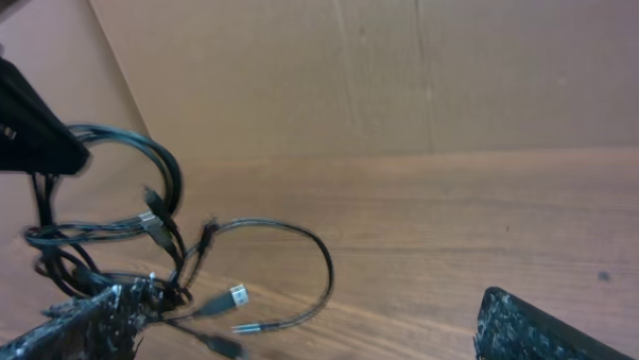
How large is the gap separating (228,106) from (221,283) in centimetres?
49.2

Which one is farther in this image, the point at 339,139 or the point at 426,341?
the point at 339,139

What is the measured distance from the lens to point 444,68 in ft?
1.860

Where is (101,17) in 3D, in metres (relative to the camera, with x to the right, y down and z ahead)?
(-0.578, -0.430, 0.889)

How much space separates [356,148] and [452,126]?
196mm

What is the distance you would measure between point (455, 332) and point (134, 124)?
1071 mm

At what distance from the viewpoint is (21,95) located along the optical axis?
0.208 meters

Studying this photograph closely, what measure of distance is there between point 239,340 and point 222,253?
179mm

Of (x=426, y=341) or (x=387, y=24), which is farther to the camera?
(x=387, y=24)

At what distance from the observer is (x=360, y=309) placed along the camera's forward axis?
1.199ft

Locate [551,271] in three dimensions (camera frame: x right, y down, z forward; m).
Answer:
(0.232, 0.091, 0.346)

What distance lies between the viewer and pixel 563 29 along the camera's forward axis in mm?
473

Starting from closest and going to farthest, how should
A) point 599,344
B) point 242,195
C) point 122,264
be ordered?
point 599,344 < point 122,264 < point 242,195

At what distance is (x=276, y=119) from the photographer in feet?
2.558

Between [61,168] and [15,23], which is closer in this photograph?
[61,168]

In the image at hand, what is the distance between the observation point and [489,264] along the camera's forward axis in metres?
0.374

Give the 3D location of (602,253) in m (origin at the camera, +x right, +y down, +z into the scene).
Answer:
(0.286, 0.074, 0.350)

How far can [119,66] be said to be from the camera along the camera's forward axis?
0.960 metres

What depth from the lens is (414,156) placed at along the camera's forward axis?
645 mm

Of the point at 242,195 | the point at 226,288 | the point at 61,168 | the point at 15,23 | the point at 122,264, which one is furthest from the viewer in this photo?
the point at 15,23

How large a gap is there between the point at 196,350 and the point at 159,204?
0.212 metres

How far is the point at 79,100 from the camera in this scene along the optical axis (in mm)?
925

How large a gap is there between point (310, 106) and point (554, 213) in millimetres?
472
